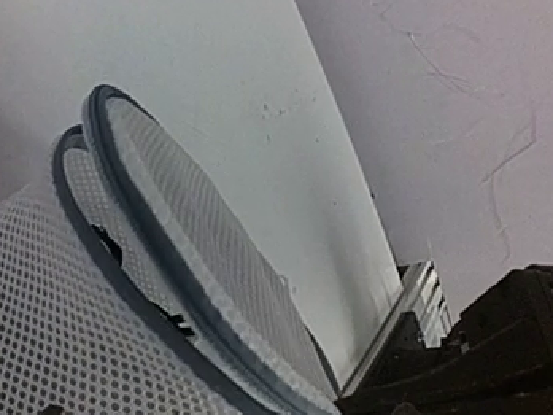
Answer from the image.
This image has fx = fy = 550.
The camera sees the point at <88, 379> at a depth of 14.0 centimeters.
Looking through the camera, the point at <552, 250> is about 65.7 centimeters away.
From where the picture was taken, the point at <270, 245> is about 49.9 centimeters away.
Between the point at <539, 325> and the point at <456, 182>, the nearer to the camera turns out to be the point at <539, 325>.
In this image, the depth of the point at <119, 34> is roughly 39.3 centimeters.
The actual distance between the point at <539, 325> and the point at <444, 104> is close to 51.5 centimeters.
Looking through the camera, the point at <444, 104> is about 65.3 centimeters away.
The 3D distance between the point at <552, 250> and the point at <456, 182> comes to 16.1 centimeters.
